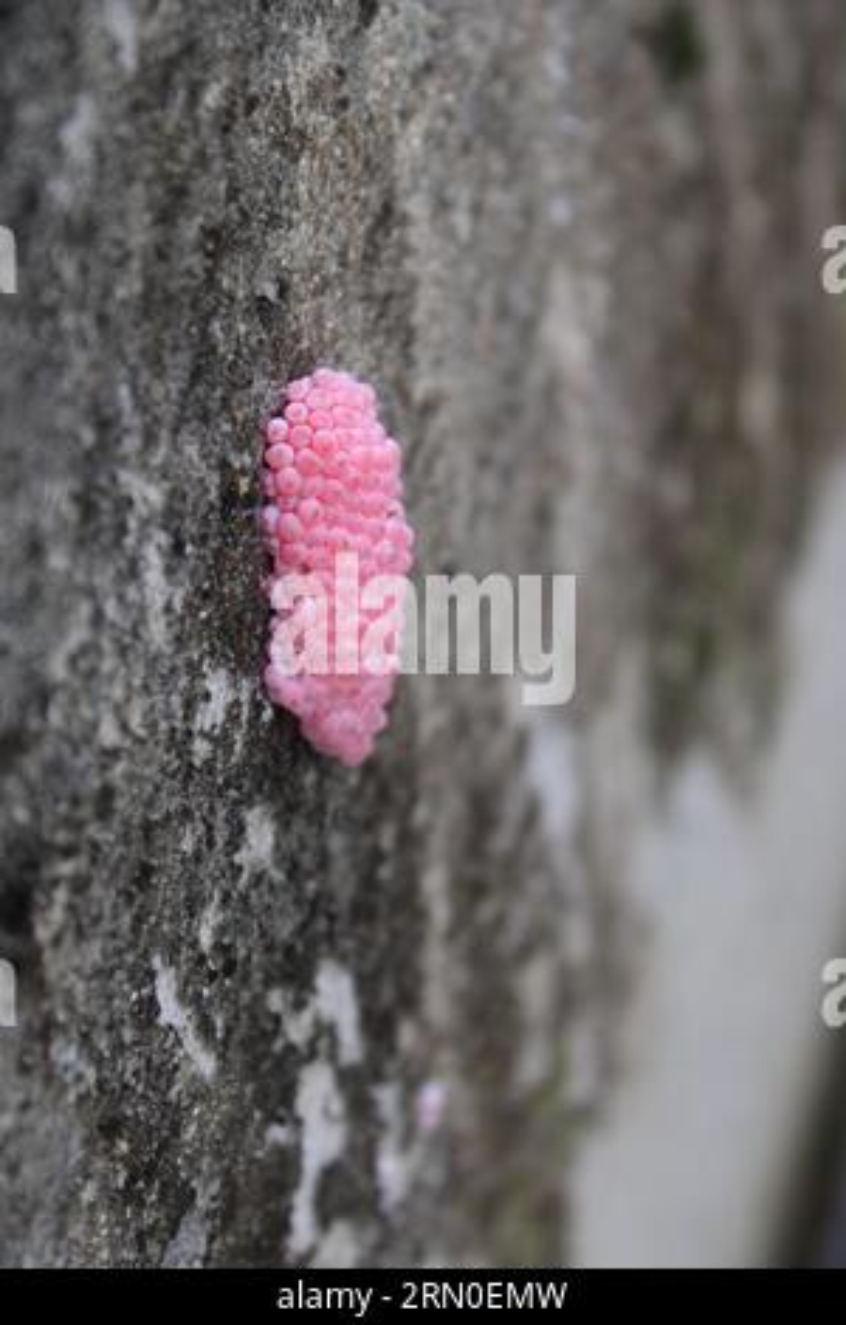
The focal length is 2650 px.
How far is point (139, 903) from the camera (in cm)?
24.8
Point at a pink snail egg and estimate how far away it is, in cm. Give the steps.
Pixel: (334, 559)
Edges: (325, 367), (342, 762)
Apparent size = √((342 - 325)² + (762 - 367)²) = 395 px
Physical size ≈ 3.9 cm
Depth = focal length × physical size / apparent size = 2650 × 3.9 / 395 = 26.2 cm
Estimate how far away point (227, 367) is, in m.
0.25
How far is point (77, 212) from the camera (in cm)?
23.6
